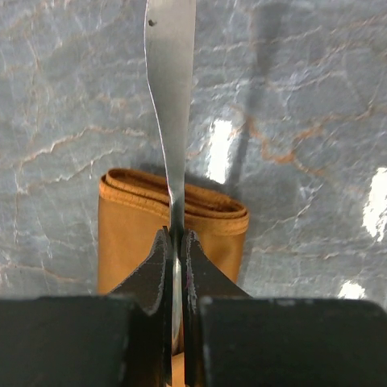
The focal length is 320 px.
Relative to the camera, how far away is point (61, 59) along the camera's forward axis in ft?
0.619

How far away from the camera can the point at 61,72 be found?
19.1cm

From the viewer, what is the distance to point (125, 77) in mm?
177

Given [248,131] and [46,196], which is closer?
[248,131]

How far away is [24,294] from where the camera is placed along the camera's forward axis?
0.824ft

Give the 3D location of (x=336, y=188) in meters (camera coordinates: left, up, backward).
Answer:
(-0.069, 0.002, -0.154)

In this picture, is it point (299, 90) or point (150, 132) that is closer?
point (299, 90)

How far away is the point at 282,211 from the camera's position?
165 millimetres

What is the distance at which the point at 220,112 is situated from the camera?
16.4 centimetres

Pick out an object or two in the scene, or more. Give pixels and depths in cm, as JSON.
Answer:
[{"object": "knife", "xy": [170, 96], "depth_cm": 13.4}]

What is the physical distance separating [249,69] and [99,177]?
0.110m

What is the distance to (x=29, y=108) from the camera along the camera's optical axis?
20.6 centimetres

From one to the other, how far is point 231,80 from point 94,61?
0.272 feet

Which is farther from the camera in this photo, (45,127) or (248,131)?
(45,127)

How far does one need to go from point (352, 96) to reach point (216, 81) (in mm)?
64

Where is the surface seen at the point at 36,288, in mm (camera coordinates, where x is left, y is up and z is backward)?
(125, -75, -244)

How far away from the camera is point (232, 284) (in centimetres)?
8.7
